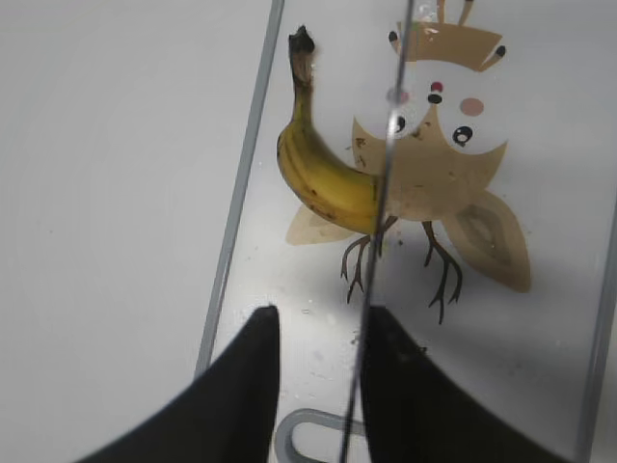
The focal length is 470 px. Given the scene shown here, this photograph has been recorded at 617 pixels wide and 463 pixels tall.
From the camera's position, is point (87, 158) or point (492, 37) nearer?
point (492, 37)

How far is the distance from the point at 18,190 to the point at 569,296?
1.139 ft

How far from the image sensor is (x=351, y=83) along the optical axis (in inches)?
11.30

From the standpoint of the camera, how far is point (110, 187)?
1.012ft

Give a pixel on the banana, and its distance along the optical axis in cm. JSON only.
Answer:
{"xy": [323, 184], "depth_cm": 25.7}

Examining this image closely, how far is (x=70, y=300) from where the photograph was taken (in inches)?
12.14

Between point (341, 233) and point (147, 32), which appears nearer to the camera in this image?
point (341, 233)

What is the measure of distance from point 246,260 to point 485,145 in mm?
157

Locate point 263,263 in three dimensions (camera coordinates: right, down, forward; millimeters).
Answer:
(-29, 28, 287)

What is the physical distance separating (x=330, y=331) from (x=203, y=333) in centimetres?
7.8

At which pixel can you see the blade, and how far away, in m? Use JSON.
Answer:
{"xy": [385, 175], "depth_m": 0.281}

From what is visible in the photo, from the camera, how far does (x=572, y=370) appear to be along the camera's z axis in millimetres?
263

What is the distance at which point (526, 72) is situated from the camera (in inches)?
10.86

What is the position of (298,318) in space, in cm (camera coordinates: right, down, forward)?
(-0.8, 6.1, 28.3)

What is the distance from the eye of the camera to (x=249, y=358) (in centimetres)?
9.1

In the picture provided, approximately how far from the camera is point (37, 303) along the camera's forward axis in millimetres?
311

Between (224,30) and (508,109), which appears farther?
(224,30)

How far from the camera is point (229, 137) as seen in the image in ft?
0.981

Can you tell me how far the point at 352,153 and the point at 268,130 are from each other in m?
0.054
